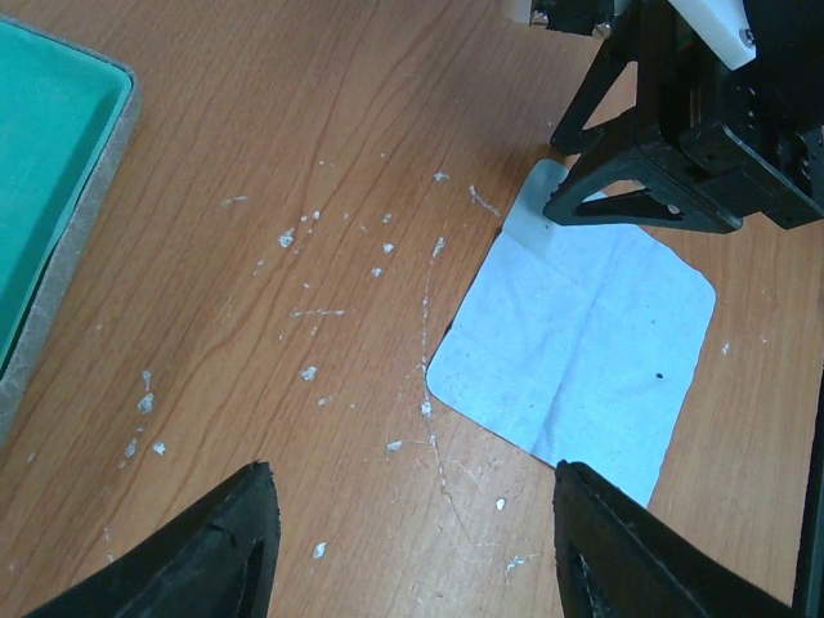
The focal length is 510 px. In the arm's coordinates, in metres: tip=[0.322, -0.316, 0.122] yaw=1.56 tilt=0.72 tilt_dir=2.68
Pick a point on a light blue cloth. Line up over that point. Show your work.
Light blue cloth: at (571, 348)
Spot straight below the gripper: (316, 454)
Error right in the image: about 0.123 m
Error up in the image: about 0.046 m
Image right, in the arm's axes = (cos(yaw), sin(yaw)) = (cos(1.56), sin(1.56)) = (0.011, 1.000)
Image up, in the arm's axes = (-sin(yaw), cos(yaw)) = (-1.000, 0.011)
Move = error right * image right + error up * image up = 0.123 * (0.011, 1.000) + 0.046 * (-1.000, 0.011) = (-0.045, 0.124) m
Target = tip + move = (0.322, -0.316) + (-0.045, 0.124) = (0.277, -0.192) m
Length of the move = sqrt((-0.045)^2 + 0.124^2) = 0.132 m
Lined up already (within 0.02 m)? 0.132 >= 0.02, so no
